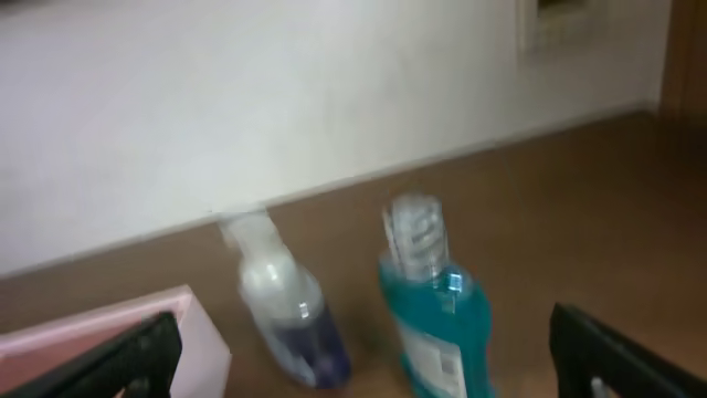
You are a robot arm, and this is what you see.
Quick sanity check: is the light blue mouthwash bottle at x=438, y=303 closer than 6 centimetres to the end effector tips? Answer: No
